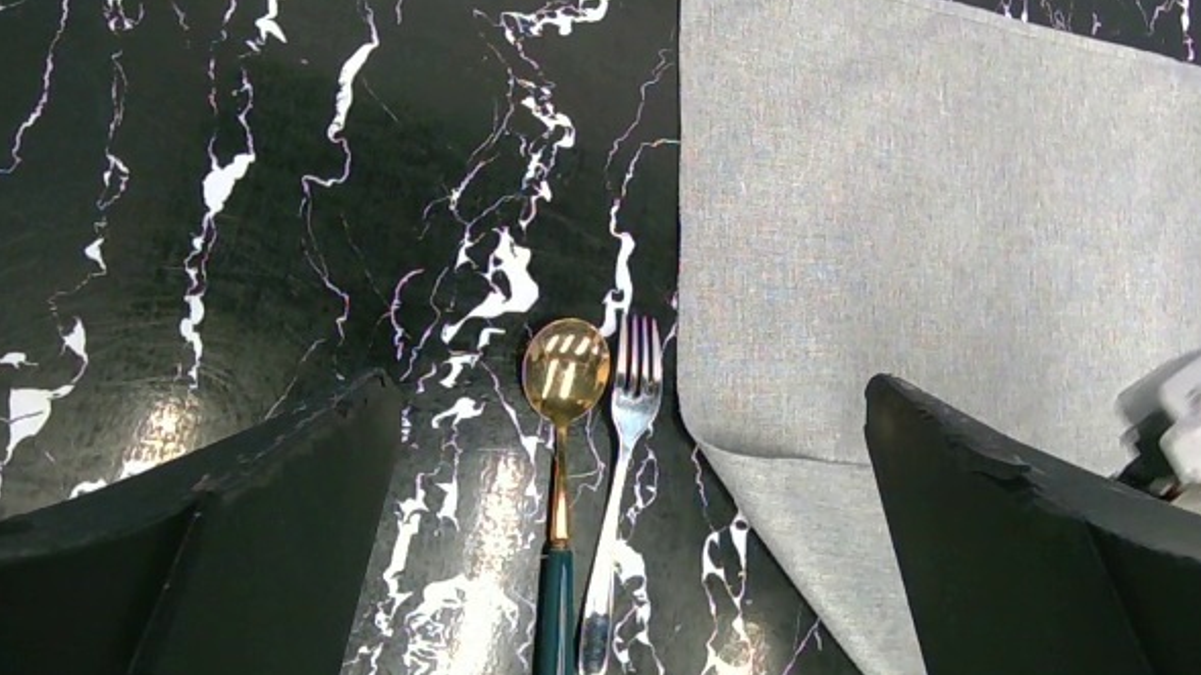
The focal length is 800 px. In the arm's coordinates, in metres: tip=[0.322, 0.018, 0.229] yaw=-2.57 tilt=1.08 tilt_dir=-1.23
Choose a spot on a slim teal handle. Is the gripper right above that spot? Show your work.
Slim teal handle: pixel (555, 635)
Where the gripper would land: (447, 405)
Gap right in the image: about 0.051 m
Gap up in the image: about -0.100 m
Image right, in the arm's axes = (cos(yaw), sin(yaw)) = (cos(-2.57), sin(-2.57)) = (-0.841, -0.541)
Image up, in the arm's axes = (-sin(yaw), cos(yaw)) = (0.541, -0.841)
Move = gap right * image right + gap up * image up = 0.051 * (-0.841, -0.541) + (-0.100) * (0.541, -0.841) = (-0.097, 0.057) m
New position = tip + move = (0.322, 0.018) + (-0.097, 0.057) = (0.225, 0.075) m
Distance to move = sqrt((-0.097)^2 + 0.057^2) = 0.113 m
Lined up (within 0.02 m)? 0.113 >= 0.02, so no
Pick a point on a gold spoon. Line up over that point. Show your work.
Gold spoon: pixel (565, 366)
Where the gripper would land: (447, 405)
Gap right in the image: about 0.047 m
Gap up in the image: about 0.017 m
Image right, in the arm's axes = (cos(yaw), sin(yaw)) = (cos(-2.57), sin(-2.57)) = (-0.841, -0.541)
Image up, in the arm's axes = (-sin(yaw), cos(yaw)) = (0.541, -0.841)
Move = gap right * image right + gap up * image up = 0.047 * (-0.841, -0.541) + 0.017 * (0.541, -0.841) = (-0.030, -0.040) m
New position = tip + move = (0.322, 0.018) + (-0.030, -0.040) = (0.292, -0.022) m
Distance to move = sqrt((-0.030)^2 + (-0.040)^2) = 0.050 m
Lined up before the move (within 0.02 m)? 0.050 >= 0.02, so no
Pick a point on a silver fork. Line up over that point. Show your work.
Silver fork: pixel (637, 382)
Where the gripper would land: (447, 405)
Gap right in the image: about 0.086 m
Gap up in the image: about 0.012 m
Image right, in the arm's axes = (cos(yaw), sin(yaw)) = (cos(-2.57), sin(-2.57)) = (-0.841, -0.541)
Image up, in the arm's axes = (-sin(yaw), cos(yaw)) = (0.541, -0.841)
Move = gap right * image right + gap up * image up = 0.086 * (-0.841, -0.541) + 0.012 * (0.541, -0.841) = (-0.066, -0.057) m
New position = tip + move = (0.322, 0.018) + (-0.066, -0.057) = (0.256, -0.039) m
Distance to move = sqrt((-0.066)^2 + (-0.057)^2) = 0.087 m
Lined up before the move (within 0.02 m)? 0.087 >= 0.02, so no
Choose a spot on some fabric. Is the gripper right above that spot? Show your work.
Fabric: pixel (991, 209)
Where the gripper would land: (447, 405)
Gap right in the image: about 0.323 m
Gap up in the image: about 0.124 m
Image right, in the arm's axes = (cos(yaw), sin(yaw)) = (cos(-2.57), sin(-2.57)) = (-0.841, -0.541)
Image up, in the arm's axes = (-sin(yaw), cos(yaw)) = (0.541, -0.841)
Move = gap right * image right + gap up * image up = 0.323 * (-0.841, -0.541) + 0.124 * (0.541, -0.841) = (-0.205, -0.279) m
New position = tip + move = (0.322, 0.018) + (-0.205, -0.279) = (0.117, -0.261) m
Distance to move = sqrt((-0.205)^2 + (-0.279)^2) = 0.346 m
Lined up (within 0.02 m)? 0.346 >= 0.02, so no
